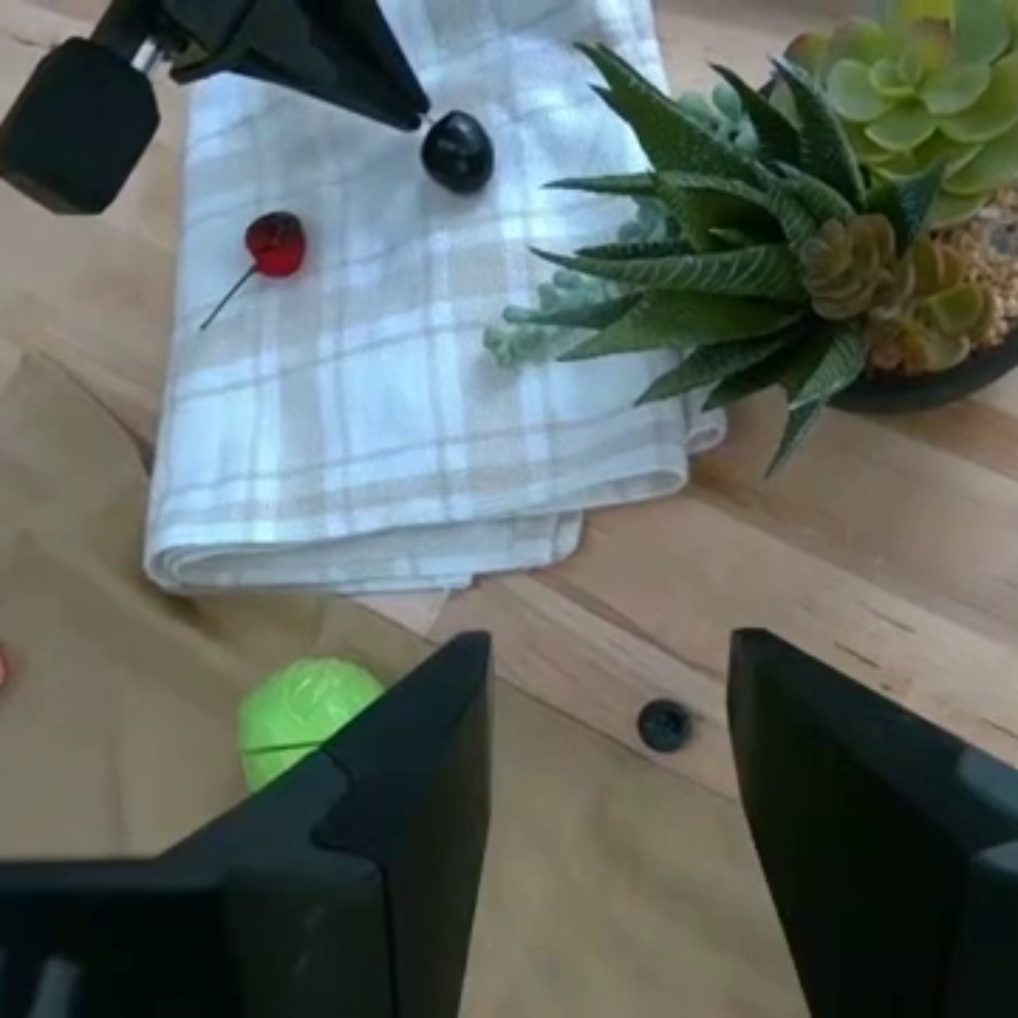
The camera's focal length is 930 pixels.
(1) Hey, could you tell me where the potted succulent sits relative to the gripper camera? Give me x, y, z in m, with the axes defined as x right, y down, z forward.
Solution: (0.067, -0.053, 0.185)
